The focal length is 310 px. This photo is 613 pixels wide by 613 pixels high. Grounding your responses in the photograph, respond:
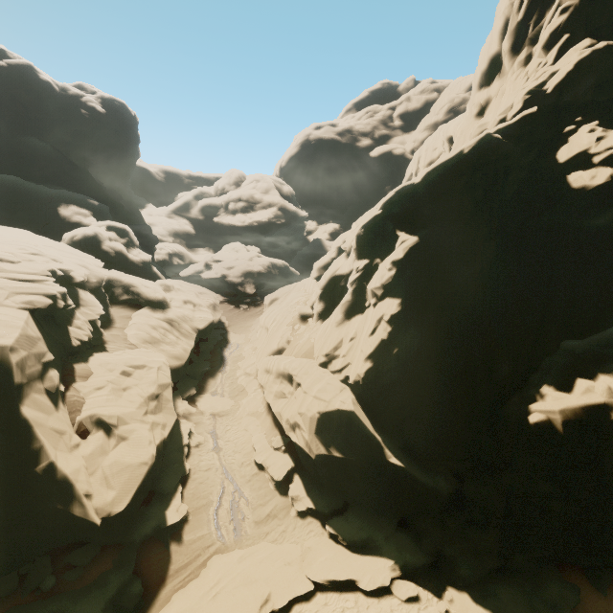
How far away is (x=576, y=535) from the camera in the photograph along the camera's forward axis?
1165cm

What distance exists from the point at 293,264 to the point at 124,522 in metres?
62.9

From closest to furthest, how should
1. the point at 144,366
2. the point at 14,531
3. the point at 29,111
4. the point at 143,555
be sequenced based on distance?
the point at 14,531
the point at 143,555
the point at 144,366
the point at 29,111

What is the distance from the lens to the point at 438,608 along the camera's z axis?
11.9 metres

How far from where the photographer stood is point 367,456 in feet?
50.3

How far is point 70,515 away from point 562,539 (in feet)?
61.8

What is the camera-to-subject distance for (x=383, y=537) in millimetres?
14531

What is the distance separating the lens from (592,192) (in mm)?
13414

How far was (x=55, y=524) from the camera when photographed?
1120cm

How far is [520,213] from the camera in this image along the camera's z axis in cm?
1481

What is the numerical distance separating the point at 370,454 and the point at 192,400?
48.0 ft

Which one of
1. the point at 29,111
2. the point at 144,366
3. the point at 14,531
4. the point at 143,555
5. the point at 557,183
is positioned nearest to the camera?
the point at 14,531

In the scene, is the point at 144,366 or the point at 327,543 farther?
the point at 144,366

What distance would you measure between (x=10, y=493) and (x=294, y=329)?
19.4m

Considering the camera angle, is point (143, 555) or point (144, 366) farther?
point (144, 366)

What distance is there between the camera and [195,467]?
57.5 ft

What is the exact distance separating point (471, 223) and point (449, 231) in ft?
4.00

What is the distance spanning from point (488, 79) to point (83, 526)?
122 ft

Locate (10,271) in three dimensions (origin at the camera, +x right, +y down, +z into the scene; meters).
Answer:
(-16.35, -1.93, 16.91)

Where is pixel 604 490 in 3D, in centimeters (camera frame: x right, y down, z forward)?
(1053, 650, 1081)

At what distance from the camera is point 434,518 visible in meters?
14.8

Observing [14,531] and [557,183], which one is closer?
[14,531]

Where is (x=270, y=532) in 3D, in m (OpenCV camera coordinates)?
(-1.76, 11.06, 15.02)
